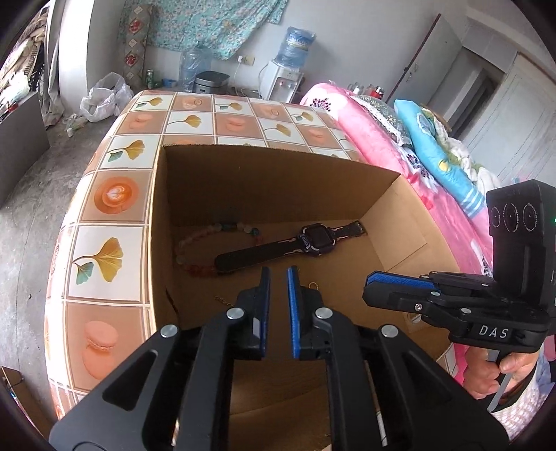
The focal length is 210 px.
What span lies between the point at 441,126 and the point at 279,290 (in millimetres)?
1046

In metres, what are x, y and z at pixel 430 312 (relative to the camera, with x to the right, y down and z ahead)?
(0.094, 0.057, 0.099)

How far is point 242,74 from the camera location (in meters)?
1.62

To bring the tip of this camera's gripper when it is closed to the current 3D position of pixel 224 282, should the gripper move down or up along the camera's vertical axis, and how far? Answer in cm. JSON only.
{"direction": "down", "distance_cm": 3.0}

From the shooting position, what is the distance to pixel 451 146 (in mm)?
781

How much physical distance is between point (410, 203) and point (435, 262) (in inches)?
3.52

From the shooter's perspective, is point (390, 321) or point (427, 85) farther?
point (427, 85)

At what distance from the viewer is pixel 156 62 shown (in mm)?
1218

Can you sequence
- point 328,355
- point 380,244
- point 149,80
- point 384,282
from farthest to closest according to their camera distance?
point 149,80 → point 380,244 → point 384,282 → point 328,355

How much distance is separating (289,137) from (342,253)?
0.28 meters

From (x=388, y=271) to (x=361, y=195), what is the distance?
0.13 meters

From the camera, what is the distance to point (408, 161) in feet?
1.79

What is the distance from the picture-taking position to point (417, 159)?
628mm

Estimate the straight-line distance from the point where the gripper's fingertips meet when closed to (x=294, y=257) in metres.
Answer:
0.13

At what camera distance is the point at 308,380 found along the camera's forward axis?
174 mm

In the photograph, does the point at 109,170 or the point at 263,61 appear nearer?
the point at 109,170

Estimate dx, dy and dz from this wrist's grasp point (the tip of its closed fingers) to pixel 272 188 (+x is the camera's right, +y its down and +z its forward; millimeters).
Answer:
(-7, -70, 98)

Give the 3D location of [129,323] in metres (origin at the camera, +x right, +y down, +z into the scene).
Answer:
(-0.144, 0.098, 0.149)

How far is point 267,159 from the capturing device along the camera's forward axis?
19.6cm

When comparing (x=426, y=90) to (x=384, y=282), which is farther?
(x=426, y=90)

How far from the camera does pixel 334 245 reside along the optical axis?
28.0cm

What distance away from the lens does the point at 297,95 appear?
187.0 cm

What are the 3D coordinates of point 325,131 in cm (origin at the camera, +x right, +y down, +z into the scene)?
(12.0, -23.4, 51.4)

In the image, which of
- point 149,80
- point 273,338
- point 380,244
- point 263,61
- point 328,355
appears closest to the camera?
point 328,355

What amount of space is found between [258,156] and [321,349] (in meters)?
0.17

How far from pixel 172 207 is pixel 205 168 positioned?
0.197 feet

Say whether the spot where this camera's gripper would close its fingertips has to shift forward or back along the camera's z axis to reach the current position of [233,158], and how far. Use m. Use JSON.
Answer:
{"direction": "forward", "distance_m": 0.052}
